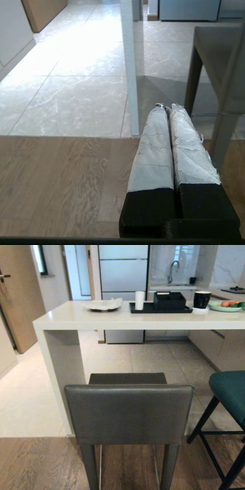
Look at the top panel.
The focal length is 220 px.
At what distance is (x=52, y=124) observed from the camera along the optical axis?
1.322 meters

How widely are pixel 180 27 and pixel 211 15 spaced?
0.405m

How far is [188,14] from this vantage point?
232.5 cm

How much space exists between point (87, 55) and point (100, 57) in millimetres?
123

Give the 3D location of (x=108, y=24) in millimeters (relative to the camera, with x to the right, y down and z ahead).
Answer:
(-144, -1040, 2392)

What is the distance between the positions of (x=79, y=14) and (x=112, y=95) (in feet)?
5.473

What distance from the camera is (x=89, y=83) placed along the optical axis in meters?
1.616

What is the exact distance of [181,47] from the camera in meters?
1.918

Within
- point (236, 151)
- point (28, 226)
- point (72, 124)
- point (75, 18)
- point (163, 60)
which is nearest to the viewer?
point (28, 226)

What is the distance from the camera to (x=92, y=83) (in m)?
1.612

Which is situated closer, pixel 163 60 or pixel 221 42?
pixel 221 42

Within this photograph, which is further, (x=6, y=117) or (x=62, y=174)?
(x=6, y=117)

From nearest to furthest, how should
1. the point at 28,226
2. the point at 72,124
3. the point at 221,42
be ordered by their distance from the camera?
the point at 221,42, the point at 28,226, the point at 72,124

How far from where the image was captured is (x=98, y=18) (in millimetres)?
2544

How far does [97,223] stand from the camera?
88.5cm

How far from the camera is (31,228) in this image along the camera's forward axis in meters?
0.904

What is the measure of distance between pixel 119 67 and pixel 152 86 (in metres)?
0.363

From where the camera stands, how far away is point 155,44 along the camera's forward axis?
199.1 centimetres

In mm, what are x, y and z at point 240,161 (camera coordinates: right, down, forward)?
(577, 191, 1018)

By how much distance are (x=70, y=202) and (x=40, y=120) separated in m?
0.595

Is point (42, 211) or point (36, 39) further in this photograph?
point (36, 39)

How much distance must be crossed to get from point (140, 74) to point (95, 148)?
447 millimetres

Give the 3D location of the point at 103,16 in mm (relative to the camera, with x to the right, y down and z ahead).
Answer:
(-207, -1218, 2589)
